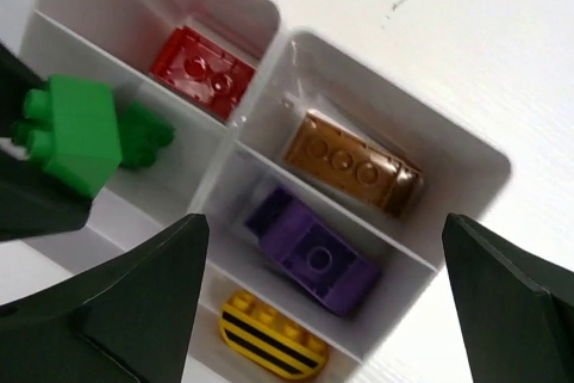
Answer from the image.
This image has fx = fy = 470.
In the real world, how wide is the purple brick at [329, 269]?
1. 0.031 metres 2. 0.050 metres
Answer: 1
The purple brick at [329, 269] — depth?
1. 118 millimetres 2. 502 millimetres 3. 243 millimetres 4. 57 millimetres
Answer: 3
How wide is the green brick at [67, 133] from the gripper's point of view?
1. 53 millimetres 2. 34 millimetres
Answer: 2
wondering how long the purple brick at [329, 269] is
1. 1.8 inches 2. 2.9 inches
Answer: 2
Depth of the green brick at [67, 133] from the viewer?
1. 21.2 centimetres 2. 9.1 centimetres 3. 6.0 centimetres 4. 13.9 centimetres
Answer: 4
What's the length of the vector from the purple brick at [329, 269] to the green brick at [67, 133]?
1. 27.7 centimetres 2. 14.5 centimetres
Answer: 2
